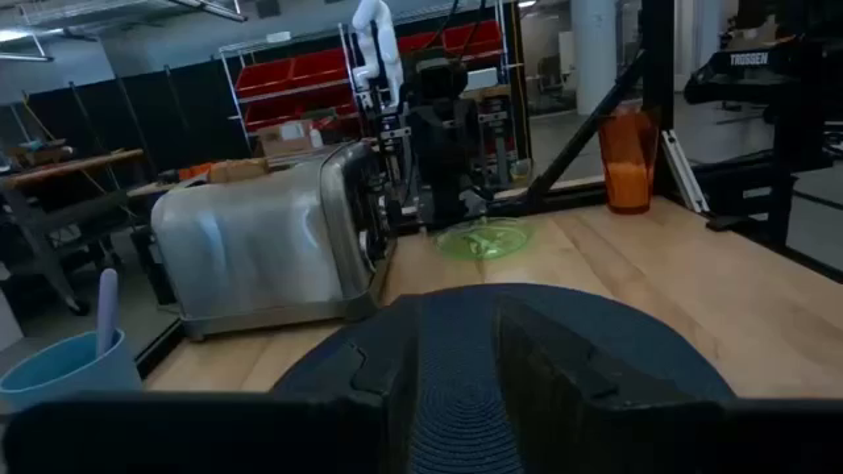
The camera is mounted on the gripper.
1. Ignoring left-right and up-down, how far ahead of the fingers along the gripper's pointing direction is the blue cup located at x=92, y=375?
Roughly 16.2 centimeters ahead of the tips.
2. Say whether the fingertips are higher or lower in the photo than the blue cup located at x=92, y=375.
The fingertips are higher in the photo.
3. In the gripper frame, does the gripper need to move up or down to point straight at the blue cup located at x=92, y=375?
Move the gripper down.
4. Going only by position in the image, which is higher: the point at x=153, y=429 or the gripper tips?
In the image, the gripper tips appear higher than the point at x=153, y=429.
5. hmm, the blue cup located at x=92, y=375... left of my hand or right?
Hmm, left.
